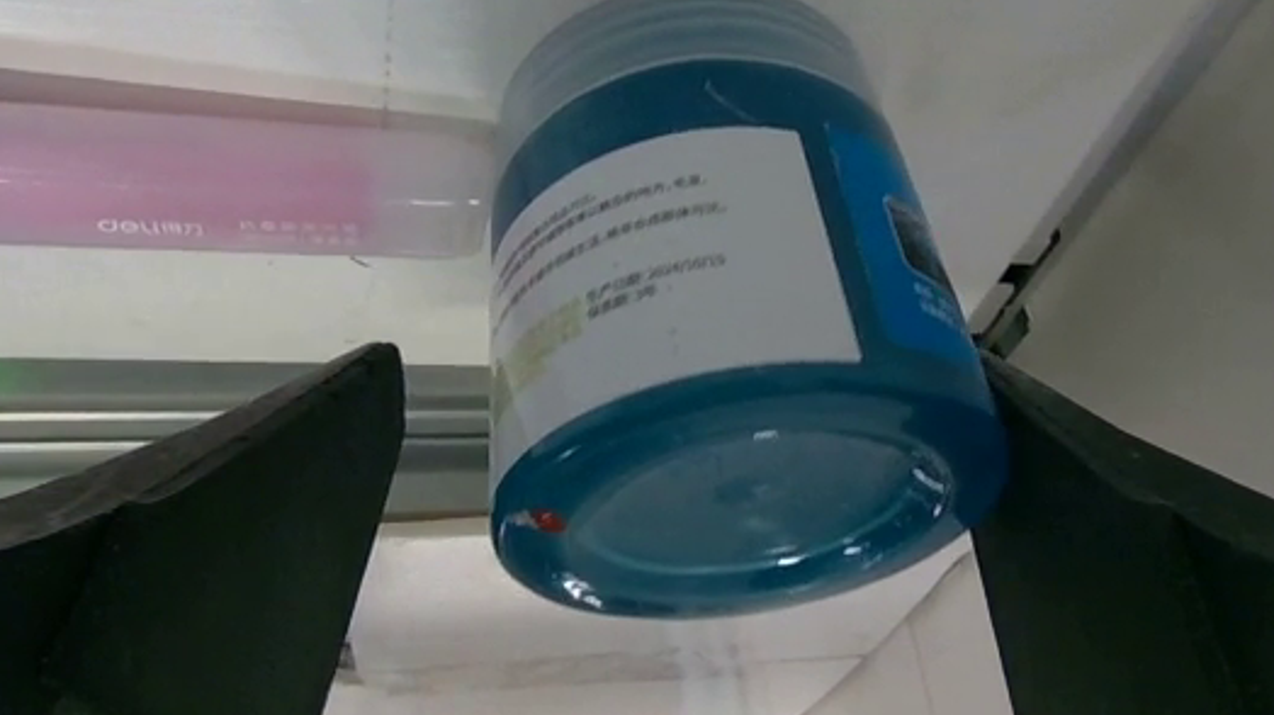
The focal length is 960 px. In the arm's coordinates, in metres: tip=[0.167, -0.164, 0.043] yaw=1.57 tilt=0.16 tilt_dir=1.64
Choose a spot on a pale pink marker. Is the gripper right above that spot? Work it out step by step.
Pale pink marker: pixel (37, 176)
Spot straight below the gripper: (671, 366)
Error right in the picture ~ -0.086 m
Error up in the picture ~ 0.031 m
Picture right, in the arm's axes = (cos(yaw), sin(yaw)) = (cos(1.57), sin(1.57)) = (0.001, 1.000)
Picture up, in the arm's axes = (-sin(yaw), cos(yaw)) = (-1.000, 0.001)
Move = error right * picture right + error up * picture up = -0.086 * (0.001, 1.000) + 0.031 * (-1.000, 0.001) = (-0.031, -0.086) m
Target = tip + move = (0.167, -0.164) + (-0.031, -0.086) = (0.136, -0.250) m
Length of the move = sqrt((-0.031)**2 + (-0.086)**2) = 0.091 m
Lined up (within 0.02 m)? 0.091 >= 0.02, so no
